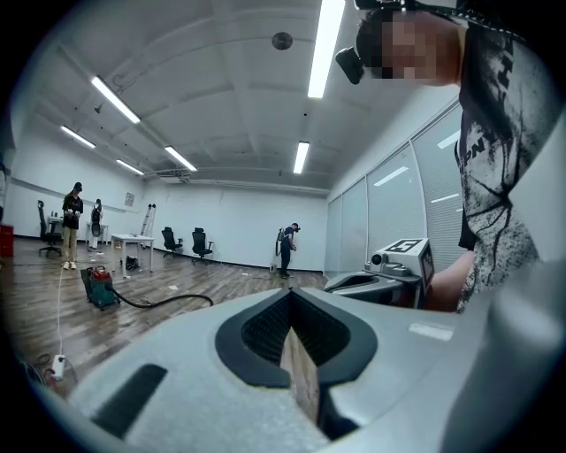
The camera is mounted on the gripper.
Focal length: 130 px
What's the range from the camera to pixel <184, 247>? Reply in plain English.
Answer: The camera is 4.10 m from pixel <184, 247>.
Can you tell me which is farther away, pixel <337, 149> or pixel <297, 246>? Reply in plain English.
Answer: Pixel <297, 246> is deeper.
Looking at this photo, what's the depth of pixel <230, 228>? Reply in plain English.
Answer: It's 4.28 m away.
